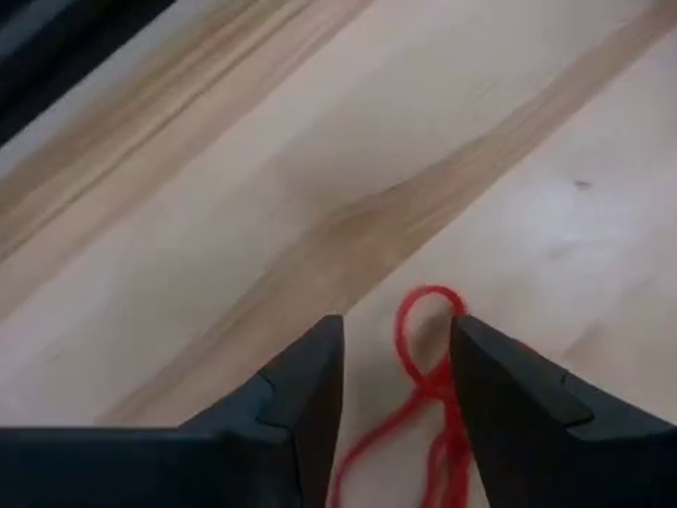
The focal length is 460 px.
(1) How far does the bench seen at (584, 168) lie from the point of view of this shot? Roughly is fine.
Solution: around 115 mm
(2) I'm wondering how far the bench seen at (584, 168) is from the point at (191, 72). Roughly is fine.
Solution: around 107 mm
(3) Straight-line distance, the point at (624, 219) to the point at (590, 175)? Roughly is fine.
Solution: around 14 mm
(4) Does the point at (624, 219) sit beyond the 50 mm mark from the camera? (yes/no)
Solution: yes
